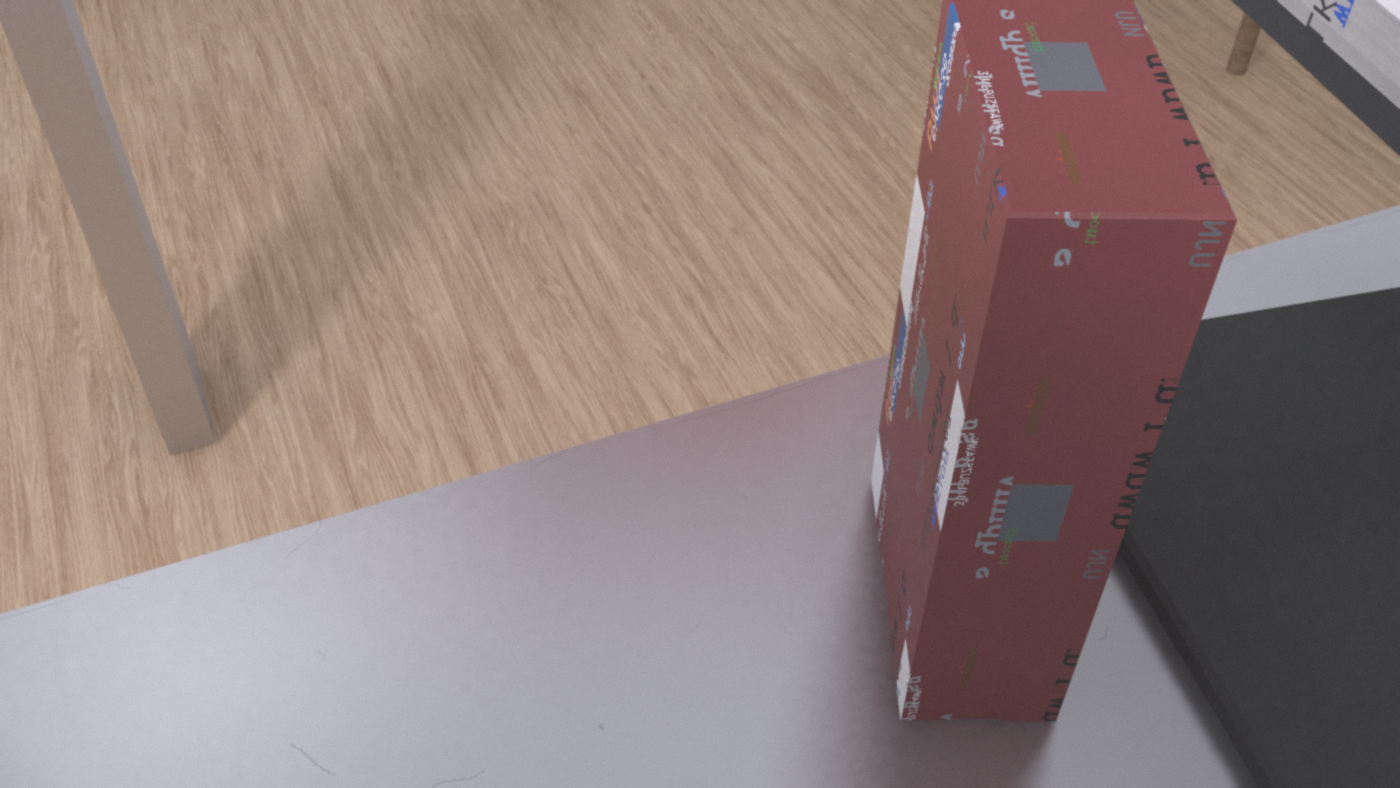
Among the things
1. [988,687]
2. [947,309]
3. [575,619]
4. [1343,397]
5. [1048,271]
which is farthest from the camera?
[1343,397]

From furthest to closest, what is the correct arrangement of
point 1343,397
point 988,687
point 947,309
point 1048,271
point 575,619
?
point 1343,397 > point 575,619 > point 988,687 > point 947,309 > point 1048,271

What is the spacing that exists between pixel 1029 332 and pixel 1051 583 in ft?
0.262

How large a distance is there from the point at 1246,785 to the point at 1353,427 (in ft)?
0.441

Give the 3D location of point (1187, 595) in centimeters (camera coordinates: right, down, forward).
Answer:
(13.4, 5.6, 36.8)

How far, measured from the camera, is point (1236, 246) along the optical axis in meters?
1.632

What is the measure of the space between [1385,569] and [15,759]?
0.371 m

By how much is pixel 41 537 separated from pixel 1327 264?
3.904 feet

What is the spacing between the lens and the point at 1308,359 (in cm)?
43.8

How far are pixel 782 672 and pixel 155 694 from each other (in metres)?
0.167

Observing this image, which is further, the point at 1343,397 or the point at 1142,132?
the point at 1343,397

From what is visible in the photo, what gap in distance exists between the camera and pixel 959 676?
1.100 ft

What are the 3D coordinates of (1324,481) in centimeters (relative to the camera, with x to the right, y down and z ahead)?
(18.7, 2.6, 39.9)

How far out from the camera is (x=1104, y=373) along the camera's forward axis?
0.262 metres

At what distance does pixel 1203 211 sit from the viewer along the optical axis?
0.236 meters

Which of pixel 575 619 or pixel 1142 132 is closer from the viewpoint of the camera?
pixel 1142 132

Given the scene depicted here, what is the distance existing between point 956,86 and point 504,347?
1.235 metres

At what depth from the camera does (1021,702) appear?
0.343m

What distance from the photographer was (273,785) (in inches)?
13.19

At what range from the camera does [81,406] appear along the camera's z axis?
1.414 metres

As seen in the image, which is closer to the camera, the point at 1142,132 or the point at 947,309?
the point at 1142,132

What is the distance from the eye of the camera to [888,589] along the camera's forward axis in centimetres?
37.3

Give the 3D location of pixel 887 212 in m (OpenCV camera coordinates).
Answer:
(0.235, -0.228, 1.674)
